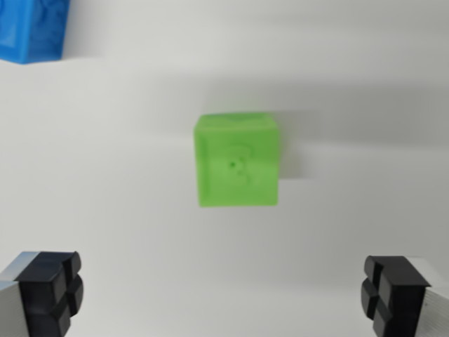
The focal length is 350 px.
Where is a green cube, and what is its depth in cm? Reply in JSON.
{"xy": [236, 144], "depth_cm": 22.5}
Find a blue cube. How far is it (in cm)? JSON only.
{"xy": [31, 24], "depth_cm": 21.0}
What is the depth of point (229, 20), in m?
0.25
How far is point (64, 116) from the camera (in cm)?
27.3
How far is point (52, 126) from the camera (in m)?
0.28
